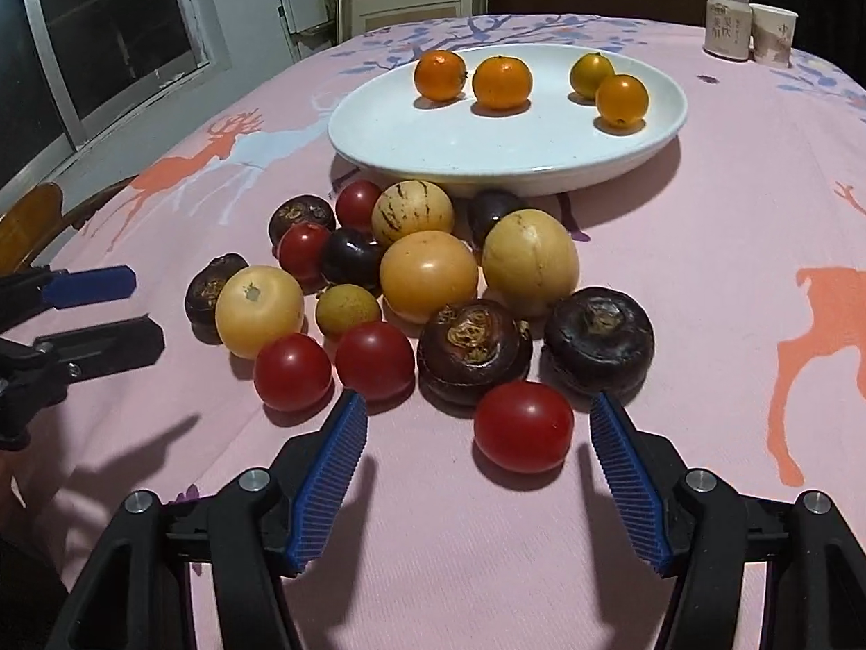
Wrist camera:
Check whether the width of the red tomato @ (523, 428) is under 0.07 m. Yep
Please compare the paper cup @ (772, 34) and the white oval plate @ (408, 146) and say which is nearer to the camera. The white oval plate
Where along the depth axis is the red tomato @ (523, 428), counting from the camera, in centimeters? 11.9 cm
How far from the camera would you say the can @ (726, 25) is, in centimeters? 41.1 cm
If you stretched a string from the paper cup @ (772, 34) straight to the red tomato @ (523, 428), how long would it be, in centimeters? 59.6 cm
